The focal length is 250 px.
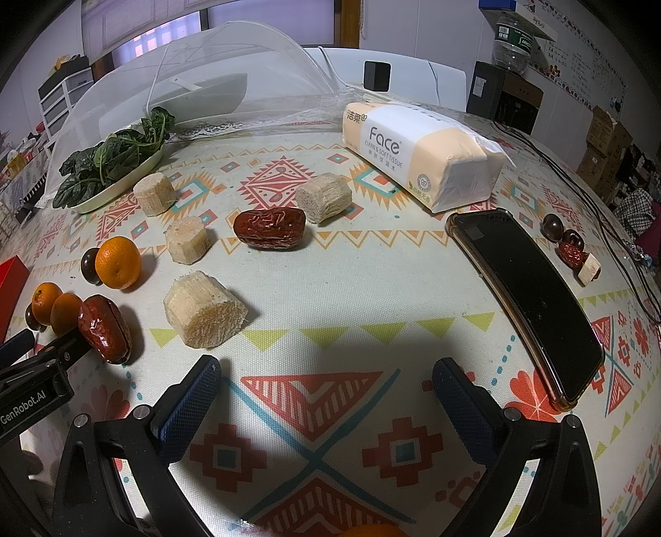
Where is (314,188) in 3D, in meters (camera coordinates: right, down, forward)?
(-0.008, -0.062, 0.156)

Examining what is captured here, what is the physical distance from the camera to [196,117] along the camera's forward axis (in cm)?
26.3

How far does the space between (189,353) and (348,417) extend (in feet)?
0.285

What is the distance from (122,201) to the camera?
0.211m

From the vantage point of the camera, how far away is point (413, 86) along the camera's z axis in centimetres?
59.3

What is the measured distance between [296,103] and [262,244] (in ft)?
0.776

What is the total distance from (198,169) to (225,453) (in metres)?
0.270

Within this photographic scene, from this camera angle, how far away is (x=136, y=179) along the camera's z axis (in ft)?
0.743

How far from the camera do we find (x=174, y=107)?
23.4cm

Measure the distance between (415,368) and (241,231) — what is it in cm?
12.3

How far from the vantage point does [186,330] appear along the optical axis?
0.319ft

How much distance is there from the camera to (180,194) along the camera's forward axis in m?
0.206

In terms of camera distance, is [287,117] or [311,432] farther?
[287,117]

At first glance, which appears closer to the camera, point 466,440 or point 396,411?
point 466,440

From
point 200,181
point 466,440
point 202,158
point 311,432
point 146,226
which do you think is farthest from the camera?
point 202,158

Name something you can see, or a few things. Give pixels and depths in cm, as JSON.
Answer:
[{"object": "date", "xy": [269, 228], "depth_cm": 14.1}, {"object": "tissue pack", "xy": [417, 157], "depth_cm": 16.0}, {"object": "sugarcane chunk", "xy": [203, 308], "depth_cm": 9.8}, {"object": "black phone", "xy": [529, 298], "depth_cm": 12.4}]

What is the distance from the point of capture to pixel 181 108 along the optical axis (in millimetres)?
242

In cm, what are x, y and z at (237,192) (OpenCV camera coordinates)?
(-7.8, -8.1, 20.2)
